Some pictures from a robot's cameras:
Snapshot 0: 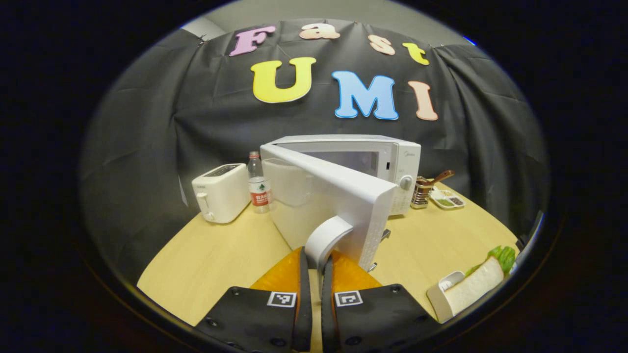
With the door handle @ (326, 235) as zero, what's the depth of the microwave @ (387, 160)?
30 cm
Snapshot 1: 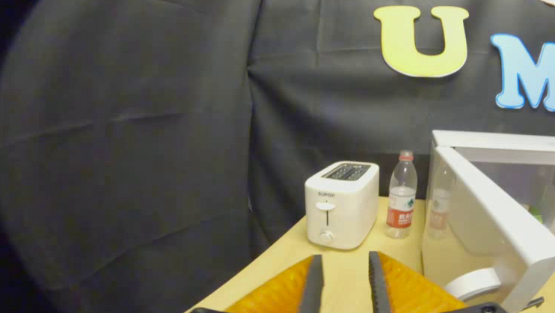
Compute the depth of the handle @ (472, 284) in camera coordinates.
9 cm
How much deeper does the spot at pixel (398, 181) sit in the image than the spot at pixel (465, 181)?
32 cm
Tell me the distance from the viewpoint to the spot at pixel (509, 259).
7 cm
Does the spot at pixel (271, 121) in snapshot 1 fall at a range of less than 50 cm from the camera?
No
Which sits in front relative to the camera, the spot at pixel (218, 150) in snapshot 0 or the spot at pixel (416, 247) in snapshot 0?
The spot at pixel (416, 247) in snapshot 0
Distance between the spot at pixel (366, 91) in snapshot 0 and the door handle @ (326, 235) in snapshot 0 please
85 cm
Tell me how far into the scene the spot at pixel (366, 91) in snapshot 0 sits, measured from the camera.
68 cm
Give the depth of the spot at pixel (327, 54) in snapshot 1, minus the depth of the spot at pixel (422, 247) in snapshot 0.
45 cm
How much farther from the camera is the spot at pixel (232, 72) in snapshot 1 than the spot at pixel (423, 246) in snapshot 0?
53 cm
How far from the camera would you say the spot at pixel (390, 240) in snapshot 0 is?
37 cm
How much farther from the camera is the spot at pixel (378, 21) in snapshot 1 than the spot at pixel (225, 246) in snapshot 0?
31 cm
